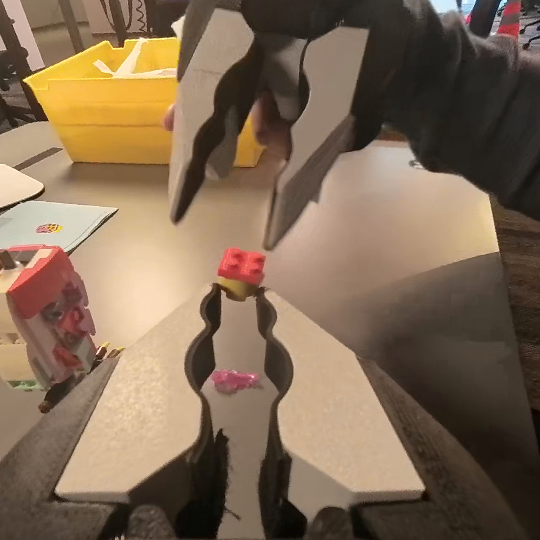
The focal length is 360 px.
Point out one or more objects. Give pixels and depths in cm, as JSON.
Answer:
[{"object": "yellow bin", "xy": [113, 109], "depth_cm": 44.9}]

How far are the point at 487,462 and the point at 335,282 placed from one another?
0.505ft

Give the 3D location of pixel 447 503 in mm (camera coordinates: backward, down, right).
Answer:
(-59, 41, 31)

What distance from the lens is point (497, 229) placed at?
1.667 meters

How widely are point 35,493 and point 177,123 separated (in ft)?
0.511

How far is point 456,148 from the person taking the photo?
28.0 cm

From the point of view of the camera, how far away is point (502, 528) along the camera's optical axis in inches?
2.19

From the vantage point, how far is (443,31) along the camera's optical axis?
251mm

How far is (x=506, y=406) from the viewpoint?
0.637 ft

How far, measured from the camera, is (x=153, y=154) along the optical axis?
484mm

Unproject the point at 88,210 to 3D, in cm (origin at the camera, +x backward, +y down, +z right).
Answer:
(-38.9, -6.0, -20.1)

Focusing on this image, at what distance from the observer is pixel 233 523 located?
0.141 meters

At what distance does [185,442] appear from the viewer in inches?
2.61
